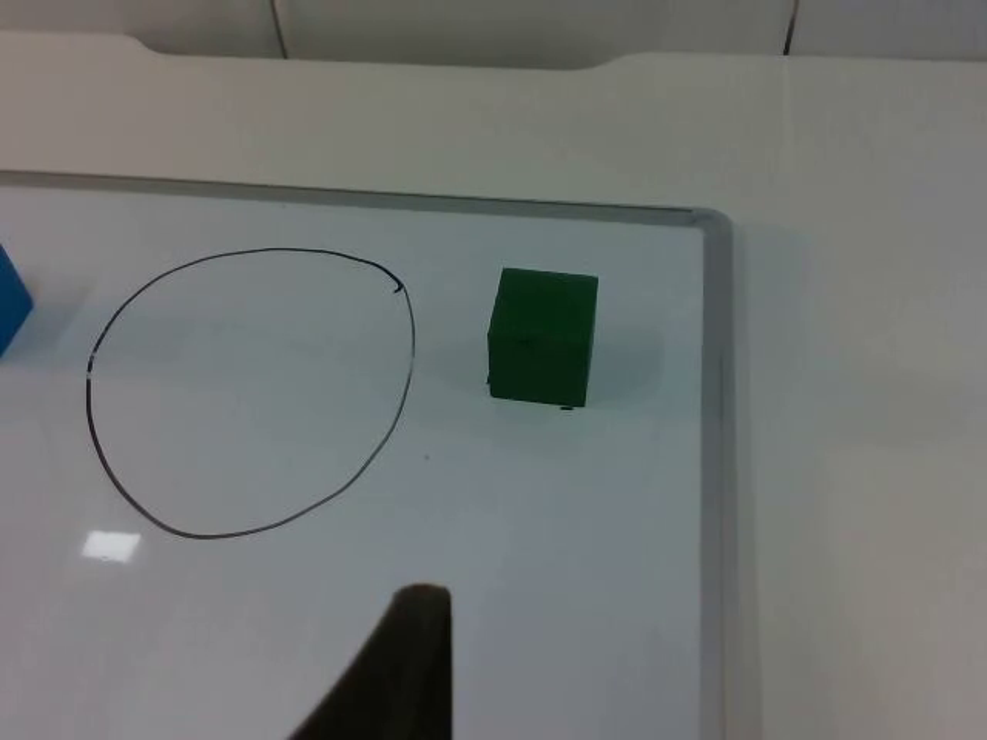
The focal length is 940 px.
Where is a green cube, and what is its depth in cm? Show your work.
Pixel: (543, 338)
Edge pixels: (534, 403), (546, 271)
Span in pixels = sqrt((546 - 534)^2 + (403 - 271)^2) = 133 px
Real span: about 6.7 cm
Distance = focal length * real span / span in pixels = 940 * 6.7 / 133 = 47.4 cm
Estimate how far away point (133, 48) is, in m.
0.752
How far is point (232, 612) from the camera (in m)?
0.413
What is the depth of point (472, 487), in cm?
45.1
